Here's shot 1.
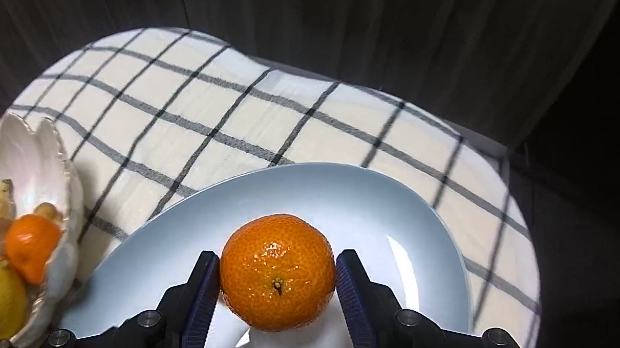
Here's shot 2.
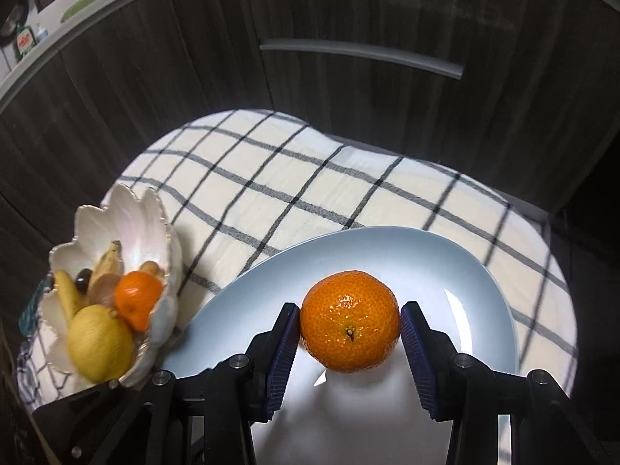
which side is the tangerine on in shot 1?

left

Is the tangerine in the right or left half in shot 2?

left

